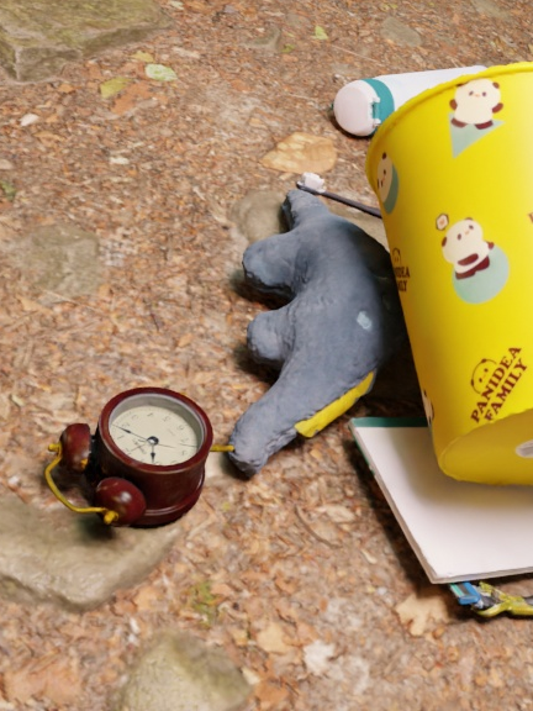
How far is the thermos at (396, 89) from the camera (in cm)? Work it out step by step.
Edges: (354, 136), (479, 65)
Physical size across the line of sight ≈ 16.4 cm
Size in pixels = sqrt((479 - 354)^2 + (136 - 65)^2) = 144 px
Focal length ≈ 1130 px
Depth = focal length * physical size / size in pixels = 1130 * 16.4 / 144 = 128.7 cm
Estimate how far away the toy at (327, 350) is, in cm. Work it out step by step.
Edges: (292, 190), (274, 455)
Physical size across the line of sight ≈ 21.9 cm
Size in pixels = sqrt((292 - 274)^2 + (455 - 190)^2) = 266 px
Depth = focal length * physical size / size in pixels = 1130 * 21.9 / 266 = 93.0 cm
